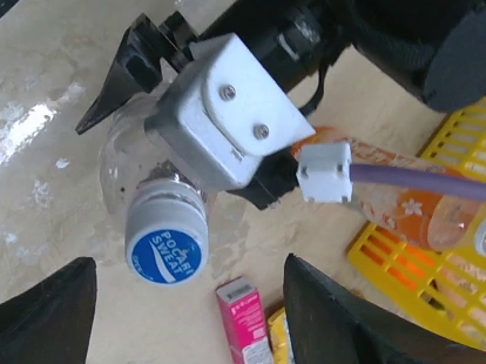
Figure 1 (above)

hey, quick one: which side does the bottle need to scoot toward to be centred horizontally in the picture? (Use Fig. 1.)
Right
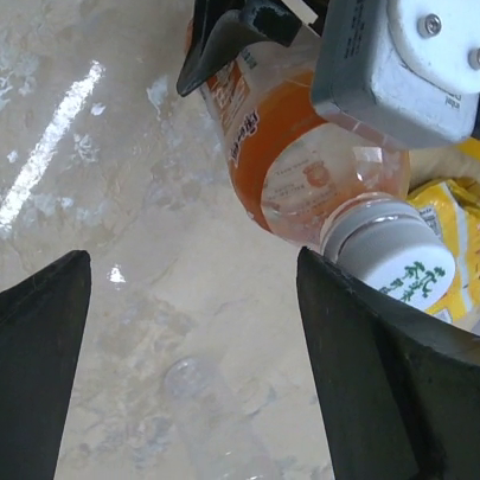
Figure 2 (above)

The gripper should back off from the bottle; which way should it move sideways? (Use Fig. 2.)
Left
